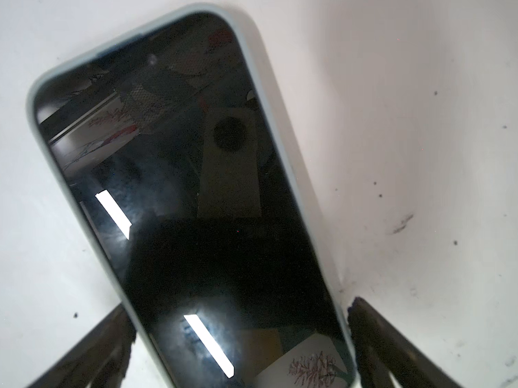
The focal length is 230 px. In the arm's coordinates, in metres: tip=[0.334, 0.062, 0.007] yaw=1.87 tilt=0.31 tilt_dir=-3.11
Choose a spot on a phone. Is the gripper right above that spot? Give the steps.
Phone: pixel (190, 189)
Going straight down, the gripper lands at: (238, 310)
Error right in the picture ≈ -0.018 m
Error up in the picture ≈ 0.047 m
Picture right, in the arm's axes = (cos(yaw), sin(yaw)) = (cos(1.87), sin(1.87)) = (-0.295, 0.956)
Picture up, in the arm's axes = (-sin(yaw), cos(yaw)) = (-0.956, -0.295)
Move = error right × picture right + error up × picture up = -0.018 × (-0.295, 0.956) + 0.047 × (-0.956, -0.295) = (-0.040, -0.031) m
Goal = tip + move = (0.334, 0.062) + (-0.040, -0.031) = (0.294, 0.031) m
Length of the move = √((-0.040)² + (-0.031)²) = 0.051 m
Lined up (within 0.02 m)? 0.051 ≥ 0.02, so no
